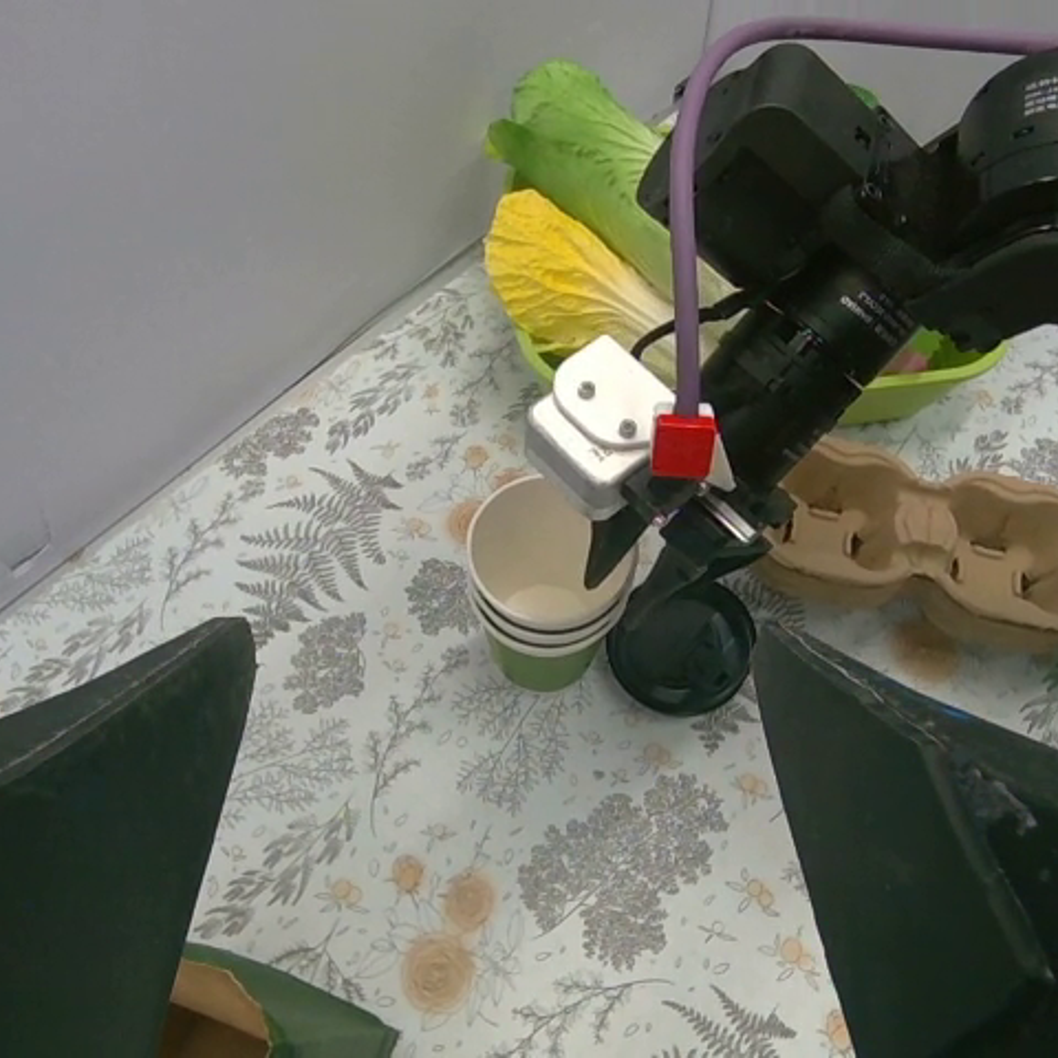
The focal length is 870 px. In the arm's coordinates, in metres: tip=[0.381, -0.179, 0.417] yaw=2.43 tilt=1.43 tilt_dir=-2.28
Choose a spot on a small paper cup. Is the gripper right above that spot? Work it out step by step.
Small paper cup: at (525, 545)
Going straight down, the gripper lands at: (512, 940)
Offset right in the picture: about 0.006 m
Offset up in the picture: about 0.194 m
Picture right, in the arm's axes = (cos(yaw), sin(yaw)) = (cos(2.43), sin(2.43)) = (-0.757, 0.653)
Picture up, in the arm's axes = (-sin(yaw), cos(yaw)) = (-0.653, -0.757)
Move = offset right * picture right + offset up * picture up = 0.006 * (-0.757, 0.653) + 0.194 * (-0.653, -0.757) = (-0.131, -0.143) m
Target = tip + move = (0.381, -0.179) + (-0.131, -0.143) = (0.250, -0.322) m
Distance to move = sqrt((-0.131)^2 + (-0.143)^2) = 0.194 m
Lined up (within 0.02 m)? 0.194 >= 0.02, so no
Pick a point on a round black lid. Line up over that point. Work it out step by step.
Round black lid: at (684, 662)
Going straight down, the gripper lands at: (512, 940)
Offset right in the picture: about 0.108 m
Offset up in the picture: about 0.161 m
Picture right, in the arm's axes = (cos(yaw), sin(yaw)) = (cos(2.43), sin(2.43)) = (-0.757, 0.653)
Picture up, in the arm's axes = (-sin(yaw), cos(yaw)) = (-0.653, -0.757)
Move = offset right * picture right + offset up * picture up = 0.108 * (-0.757, 0.653) + 0.161 * (-0.653, -0.757) = (-0.187, -0.051) m
Target = tip + move = (0.381, -0.179) + (-0.187, -0.051) = (0.194, -0.230) m
Distance to move = sqrt((-0.187)^2 + (-0.051)^2) = 0.194 m
Lined up before moving (within 0.02 m)? 0.194 >= 0.02, so no
